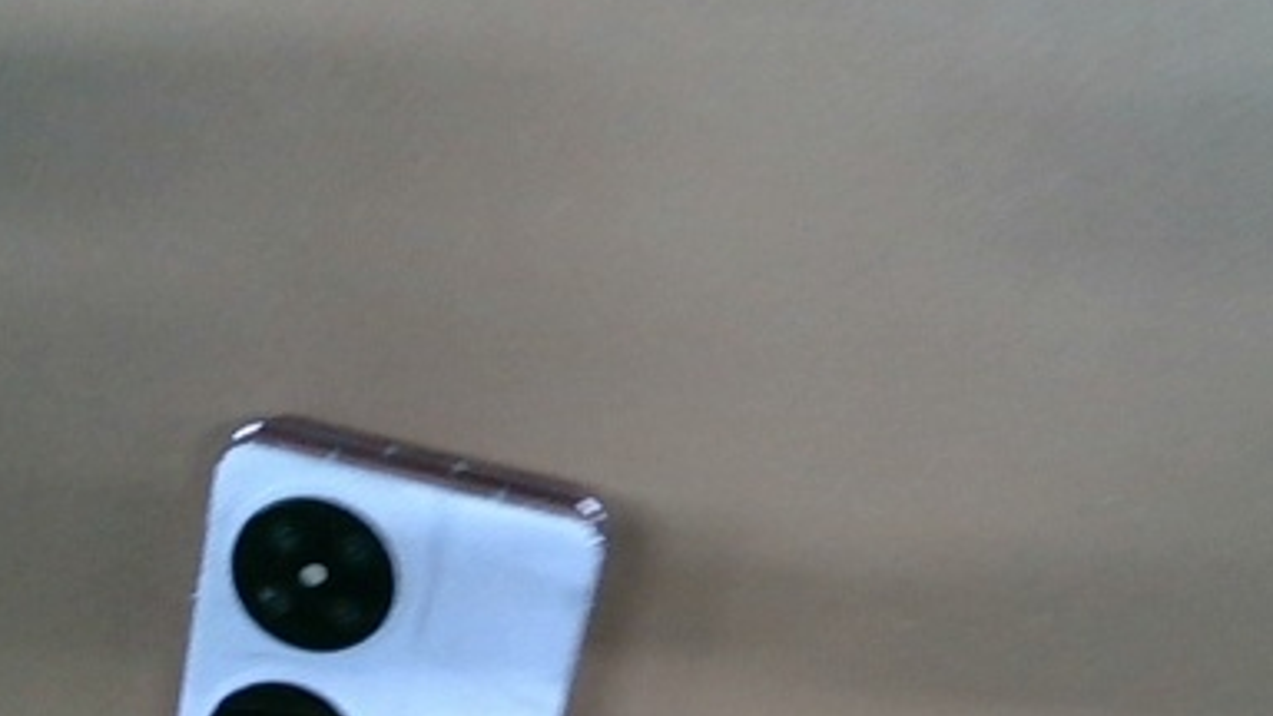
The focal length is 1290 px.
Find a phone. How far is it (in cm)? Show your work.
Location: (392, 697)
Edges: (195, 607), (572, 695)
Size in the image = sqrt((572 - 195)^2 + (695 - 607)^2) = 387 px
Real size ≈ 7.3 cm
Distance from the camera = focal length * real size / size in the image = 1290 * 7.3 / 387 = 24.3 cm
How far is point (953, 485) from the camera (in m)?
0.244
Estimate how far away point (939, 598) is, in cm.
25.1
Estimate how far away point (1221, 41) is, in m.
0.219
